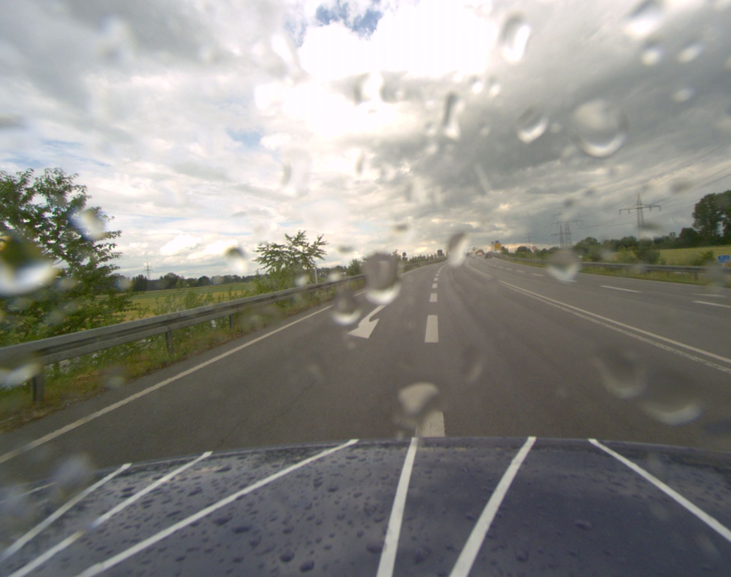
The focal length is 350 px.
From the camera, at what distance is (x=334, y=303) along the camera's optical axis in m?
14.0

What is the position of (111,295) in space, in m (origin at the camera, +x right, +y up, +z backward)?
(-8.41, -0.19, -13.24)

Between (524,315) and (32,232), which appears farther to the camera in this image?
(32,232)

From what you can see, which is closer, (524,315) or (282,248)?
(524,315)

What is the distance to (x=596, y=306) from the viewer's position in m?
9.57

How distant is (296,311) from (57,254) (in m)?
6.77

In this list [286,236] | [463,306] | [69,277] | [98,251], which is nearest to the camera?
[463,306]

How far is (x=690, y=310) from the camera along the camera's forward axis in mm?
8196

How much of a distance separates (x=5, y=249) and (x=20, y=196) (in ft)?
6.33

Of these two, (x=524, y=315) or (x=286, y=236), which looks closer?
(x=524, y=315)

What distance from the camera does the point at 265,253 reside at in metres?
30.0

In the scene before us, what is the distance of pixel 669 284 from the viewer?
47.2ft

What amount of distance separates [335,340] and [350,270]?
1782 inches

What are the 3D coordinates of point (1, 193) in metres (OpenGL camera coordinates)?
(-10.14, 2.76, -11.37)

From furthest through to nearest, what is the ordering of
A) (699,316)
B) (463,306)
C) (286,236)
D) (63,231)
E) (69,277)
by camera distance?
(286,236)
(69,277)
(63,231)
(463,306)
(699,316)

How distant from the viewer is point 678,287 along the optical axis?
41.9ft

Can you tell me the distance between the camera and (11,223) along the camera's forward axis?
439 inches

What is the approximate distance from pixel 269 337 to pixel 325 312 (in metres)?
3.41

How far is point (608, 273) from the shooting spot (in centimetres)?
2144

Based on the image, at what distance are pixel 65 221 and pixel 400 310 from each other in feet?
33.8

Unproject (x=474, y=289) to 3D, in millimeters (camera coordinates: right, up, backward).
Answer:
(5712, -40, -17012)

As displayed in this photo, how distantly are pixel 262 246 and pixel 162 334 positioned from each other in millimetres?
23795

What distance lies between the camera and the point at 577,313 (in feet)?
28.9
